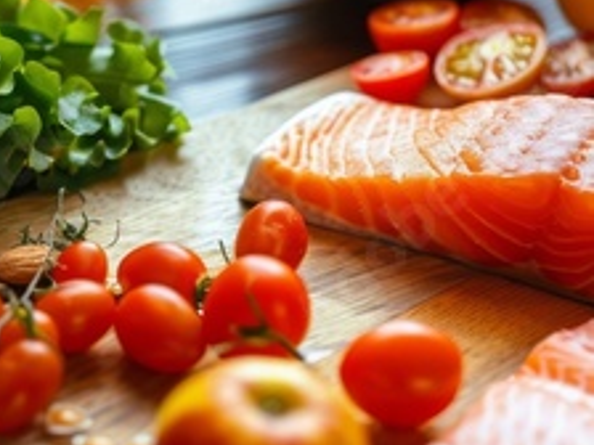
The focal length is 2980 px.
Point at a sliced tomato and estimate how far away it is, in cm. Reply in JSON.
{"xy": [491, 62], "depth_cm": 95.9}
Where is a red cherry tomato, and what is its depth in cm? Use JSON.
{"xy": [401, 372], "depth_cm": 79.9}
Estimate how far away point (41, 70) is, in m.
0.90
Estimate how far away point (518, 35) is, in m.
0.97
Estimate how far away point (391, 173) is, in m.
0.89
